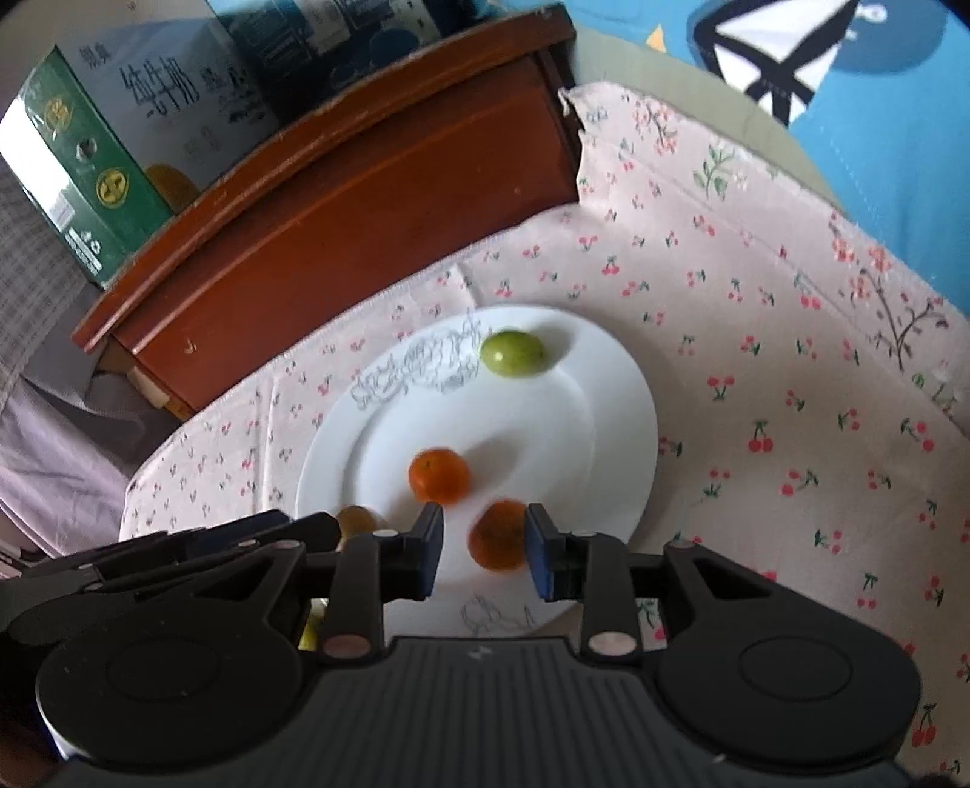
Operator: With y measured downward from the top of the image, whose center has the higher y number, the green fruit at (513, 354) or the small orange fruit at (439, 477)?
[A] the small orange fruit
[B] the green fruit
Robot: A
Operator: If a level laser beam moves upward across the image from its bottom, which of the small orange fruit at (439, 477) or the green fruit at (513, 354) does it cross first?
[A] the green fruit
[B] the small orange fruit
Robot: B
